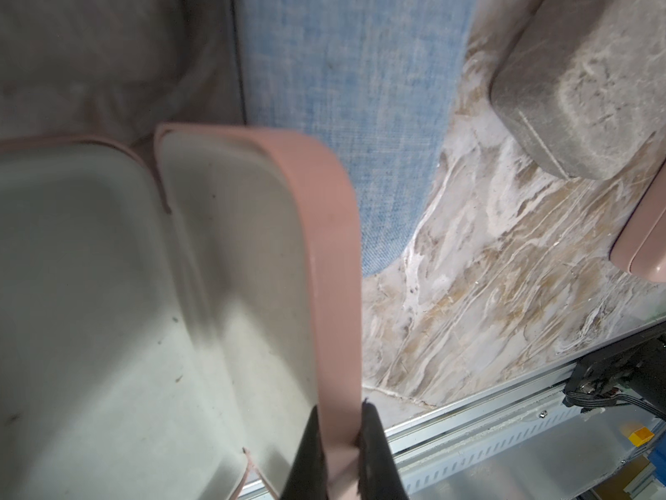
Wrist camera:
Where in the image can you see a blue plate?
I don't see any blue plate in this image.

Give the pixel coordinates of the blue fabric case.
(x=353, y=129)

Estimate the distance from the camera to pixel (x=84, y=140).
8.6 cm.

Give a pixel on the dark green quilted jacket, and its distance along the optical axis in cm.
I don't see any dark green quilted jacket in this image.

